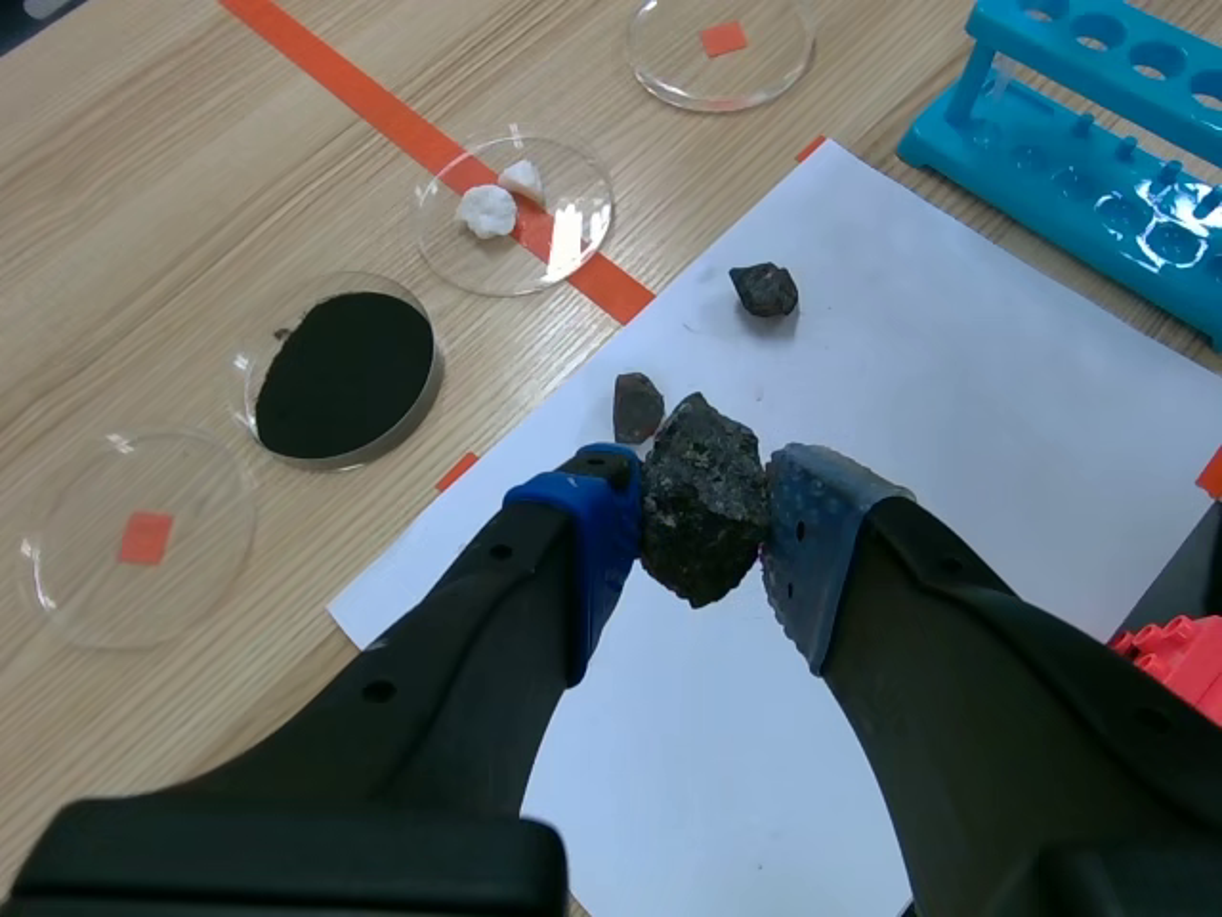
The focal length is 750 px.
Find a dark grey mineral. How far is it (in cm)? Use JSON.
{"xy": [701, 476], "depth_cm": 13.4}
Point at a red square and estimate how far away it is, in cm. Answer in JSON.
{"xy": [146, 535], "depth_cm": 29.9}
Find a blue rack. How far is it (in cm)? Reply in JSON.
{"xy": [1121, 209], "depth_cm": 30.3}
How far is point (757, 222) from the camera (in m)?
0.33
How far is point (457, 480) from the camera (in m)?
0.30
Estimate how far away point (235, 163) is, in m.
0.37
